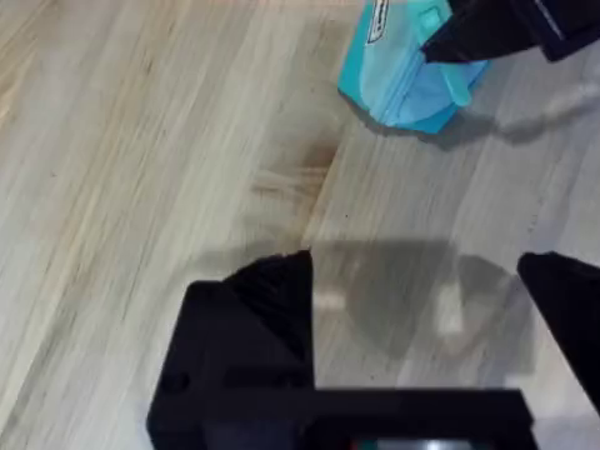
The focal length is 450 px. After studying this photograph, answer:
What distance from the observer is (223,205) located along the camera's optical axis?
0.31 metres

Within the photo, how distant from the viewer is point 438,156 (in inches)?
12.06

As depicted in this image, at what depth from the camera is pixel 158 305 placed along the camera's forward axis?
1.013 feet

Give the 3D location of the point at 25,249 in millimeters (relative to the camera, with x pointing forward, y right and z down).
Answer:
(320, -189, 17)

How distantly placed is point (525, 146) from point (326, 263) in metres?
0.15

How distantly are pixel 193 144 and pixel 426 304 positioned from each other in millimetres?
193

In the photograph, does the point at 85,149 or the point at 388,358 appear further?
the point at 85,149

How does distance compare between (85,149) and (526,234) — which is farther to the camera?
(85,149)

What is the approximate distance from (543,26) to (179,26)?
26.0 centimetres

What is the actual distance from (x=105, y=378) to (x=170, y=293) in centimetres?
7.0

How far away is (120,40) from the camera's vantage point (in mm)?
333

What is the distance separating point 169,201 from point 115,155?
51 millimetres

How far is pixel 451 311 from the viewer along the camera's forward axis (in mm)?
294

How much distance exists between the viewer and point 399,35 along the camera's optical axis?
24.8cm

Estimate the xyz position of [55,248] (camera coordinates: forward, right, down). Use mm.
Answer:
(319, -168, 16)

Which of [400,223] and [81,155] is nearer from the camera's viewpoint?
[400,223]

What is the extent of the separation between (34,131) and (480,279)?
1.067ft

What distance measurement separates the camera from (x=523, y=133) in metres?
0.30

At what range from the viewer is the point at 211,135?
1.050 feet

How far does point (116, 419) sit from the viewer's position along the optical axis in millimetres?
302

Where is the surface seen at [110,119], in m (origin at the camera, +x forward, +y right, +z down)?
(0.327, -0.133, -0.075)
